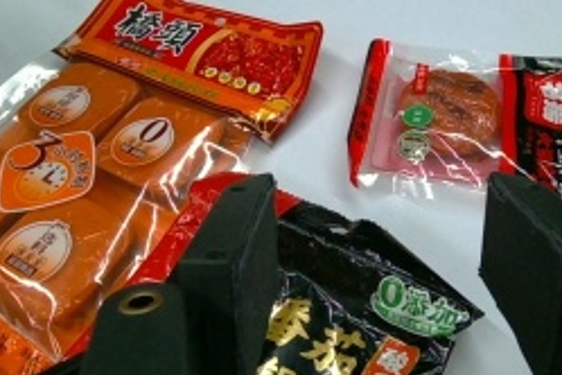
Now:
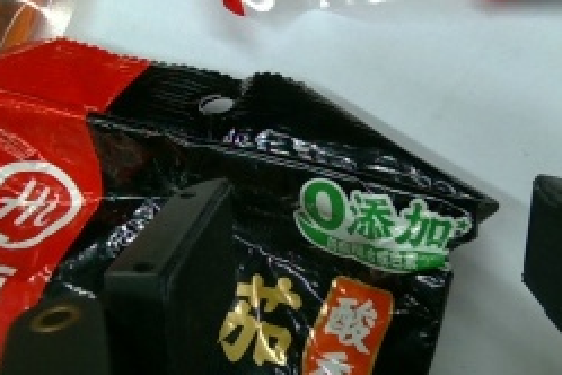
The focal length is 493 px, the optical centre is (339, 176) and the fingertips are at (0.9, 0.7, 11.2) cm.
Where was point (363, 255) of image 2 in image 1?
[407, 324]
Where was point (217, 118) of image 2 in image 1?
[339, 236]
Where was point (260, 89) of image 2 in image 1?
[363, 227]
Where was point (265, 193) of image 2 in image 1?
[358, 280]
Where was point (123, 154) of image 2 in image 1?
[284, 243]
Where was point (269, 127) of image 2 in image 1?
[368, 247]
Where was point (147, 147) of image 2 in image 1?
[299, 242]
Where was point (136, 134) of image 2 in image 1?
[295, 231]
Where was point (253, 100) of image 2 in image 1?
[359, 232]
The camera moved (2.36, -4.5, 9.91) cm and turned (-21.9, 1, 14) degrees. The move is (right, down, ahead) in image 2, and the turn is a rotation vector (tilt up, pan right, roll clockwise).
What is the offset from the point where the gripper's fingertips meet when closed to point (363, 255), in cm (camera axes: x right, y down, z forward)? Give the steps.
Same point in image 1: (407, 324)
Lens distortion: small
Without the rotation = (407, 324) rotated by (21.9, -1, -14) degrees = (406, 114)
Parallax in y = 114 - 255 = -141 px
Pixels from centre = 114 - 176 = -62 px
Depth = (focal length * move down - pixels from centre * move ahead) / parallax = (493 * (-4.5) - (-62) * 9.91) / (-141) = (-2218.5 - (-614.42)) / (-141) = -1604.08 / (-141) = 11.4 cm
Right of the camera = (x - centre x) * depth / focal length = (363 - 339) * 11.4 / 493 = 0.6 cm
Down from the camera = (y - centre y) * depth / focal length = (255 - 176) * 11.4 / 493 = 1.8 cm
From the fingertips = (right, down, depth) - fingertips = (0.6, 1.8, 11.4) - (0.9, 0.7, 11.2) = (-0.3, 1.1, 0.2) cm
Between the fingers? maybe
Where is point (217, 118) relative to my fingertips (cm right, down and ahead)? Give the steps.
Same point in image 1: (339, 236)
Lens distortion: small
Without the rotation = (339, 236) rotated by (21.9, -1, -14) degrees = (322, 45)
Parallax in x = 322 - 217 = 105 px
Pixels from centre = 322 - 339 = -17 px
Depth = (focal length * move right - pixels from centre * move ahead) / parallax = (493 * 2.36 - (-17) * 9.91) / 105 = (1163.48 - (-168.47)) / 105 = 1331.95 / 105 = 12.7 cm
Right of the camera = (x - centre x) * depth / focal length = (217 - 339) * 12.7 / 493 = -3.1 cm
Down from the camera = (y - centre y) * depth / focal length = (118 - 176) * 12.7 / 493 = -1.5 cm
From the fingertips = (right, down, depth) - fingertips = (-3.1, -1.5, 12.7) - (0.9, 0.7, 11.2) = (-4.0, -2.2, 1.5) cm
Between the fingers? no
